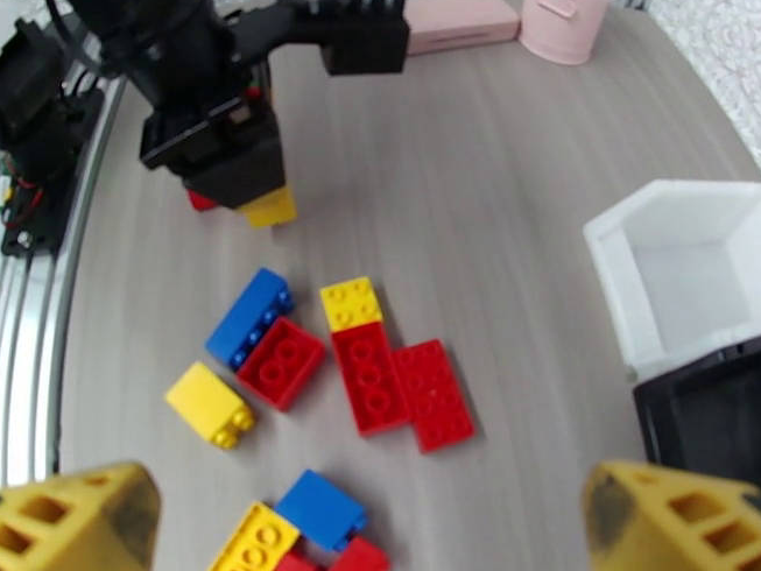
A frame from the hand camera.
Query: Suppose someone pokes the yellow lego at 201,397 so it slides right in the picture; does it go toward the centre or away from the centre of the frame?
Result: toward the centre
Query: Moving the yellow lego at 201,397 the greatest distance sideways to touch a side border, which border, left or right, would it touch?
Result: right
